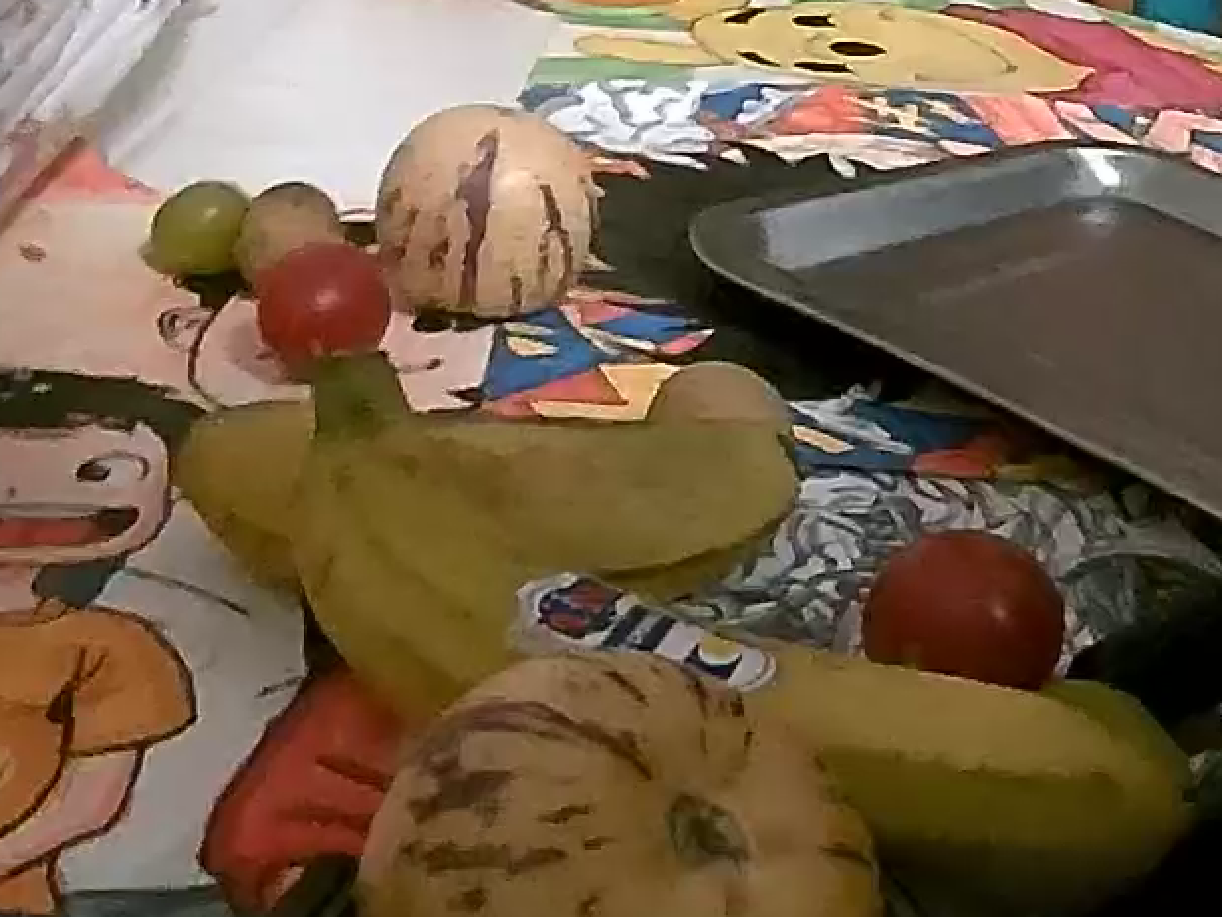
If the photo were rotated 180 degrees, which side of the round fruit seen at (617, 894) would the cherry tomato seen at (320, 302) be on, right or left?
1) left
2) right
2)
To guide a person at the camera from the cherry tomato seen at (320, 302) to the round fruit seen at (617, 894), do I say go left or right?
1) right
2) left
1)
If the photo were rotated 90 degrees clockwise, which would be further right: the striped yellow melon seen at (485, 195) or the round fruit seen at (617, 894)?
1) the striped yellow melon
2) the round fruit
1)
